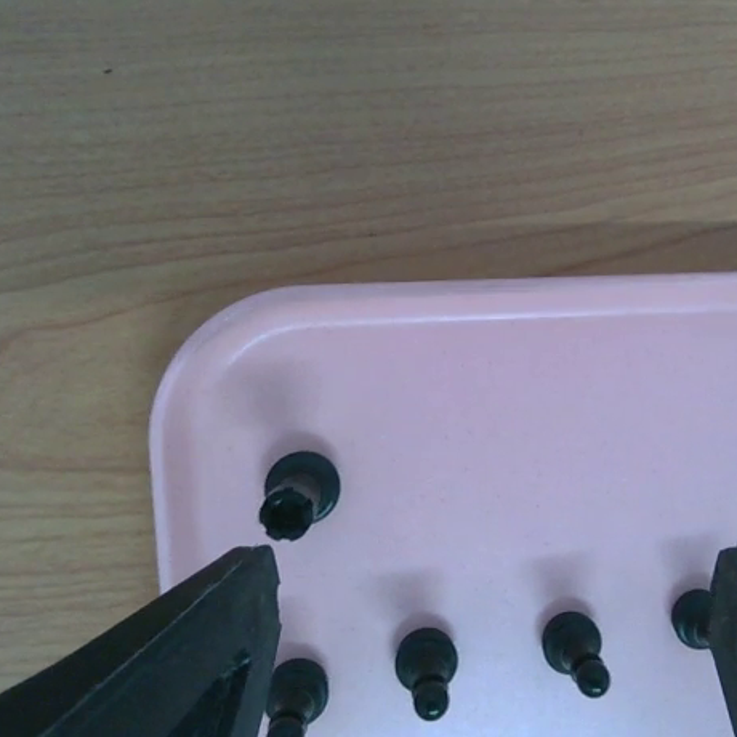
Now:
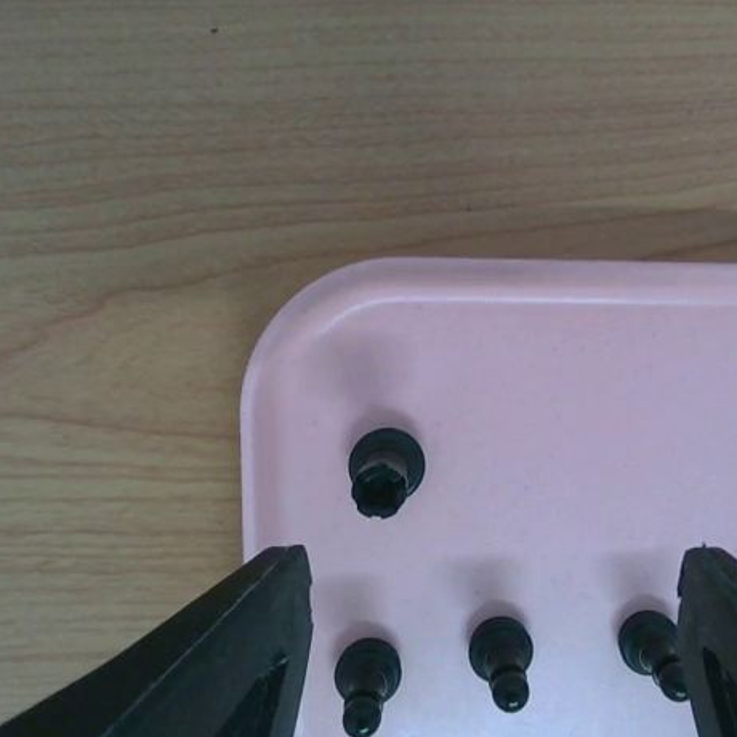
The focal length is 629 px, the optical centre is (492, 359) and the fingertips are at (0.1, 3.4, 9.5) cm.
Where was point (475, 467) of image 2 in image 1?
[391, 484]
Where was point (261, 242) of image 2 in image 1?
[166, 276]
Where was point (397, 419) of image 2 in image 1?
[311, 442]
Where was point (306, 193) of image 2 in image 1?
[209, 226]
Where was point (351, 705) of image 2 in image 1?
[275, 725]
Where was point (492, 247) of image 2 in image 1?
[396, 270]
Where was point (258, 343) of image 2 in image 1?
[165, 375]
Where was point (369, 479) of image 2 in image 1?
[278, 503]
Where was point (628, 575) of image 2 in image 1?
[551, 580]
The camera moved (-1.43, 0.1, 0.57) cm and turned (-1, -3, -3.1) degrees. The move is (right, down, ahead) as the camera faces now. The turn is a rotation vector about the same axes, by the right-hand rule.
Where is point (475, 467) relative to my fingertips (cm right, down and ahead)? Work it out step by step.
Match in image 1: (391, 484)
Lens distortion: small
Corrected for the turn = (391, 484) rotated by (1, 3, 3.1) degrees = (419, 467)
Disparity in x = 419 − 475 = -56 px
Pixels from centre = 419 − 492 = -73 px
Depth = (focal length × move right − pixels from centre × move ahead) ÷ disparity = (629 × (-1.43) − (-73) × 0.57) ÷ (-56) = (-899.47 − (-41.61)) ÷ (-56) = -857.86 ÷ (-56) = 15.3 cm
Right of the camera = (x − centre x) × depth ÷ focal length = (475 − 492) × 15.3 ÷ 629 = -0.4 cm
Down from the camera = (y − centre y) × depth ÷ focal length = (467 − 359) × 15.3 ÷ 629 = 2.6 cm
From the fingertips = (right, down, depth) − fingertips = (-0.4, 2.6, 15.3) − (0.1, 3.4, 9.5) = (-0.5, -0.8, 5.8) cm
Would closing now pinch that exact spot? no
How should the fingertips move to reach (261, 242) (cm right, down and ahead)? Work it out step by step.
Match in image 1: (166, 276)
Lens distortion: small
Corrected for the turn = (166, 276) rotated by (1, 3, 3.1) degrees = (211, 251)
Disparity in x = 211 − 261 = -50 px
Pixels from centre = 211 − 492 = -281 px
Depth = (focal length × move right − pixels from centre × move ahead) ÷ disparity = (629 × (-1.43) − (-281) × 0.57) ÷ (-50) = (-899.47 − (-160.17)) ÷ (-50) = -739.3 ÷ (-50) = 14.8 cm
Right of the camera = (x − centre x) × depth ÷ focal length = (261 − 492) × 14.8 ÷ 629 = -5.4 cm
Down from the camera = (y − centre y) × depth ÷ focal length = (242 − 359) × 14.8 ÷ 629 = -2.8 cm
From the fingertips = (right, down, depth) − fingertips = (-5.4, -2.8, 14.8) − (0.1, 3.4, 9.5) = (-5.5, -6.2, 5.3) cm
Would closing now pinch that exact spot? no
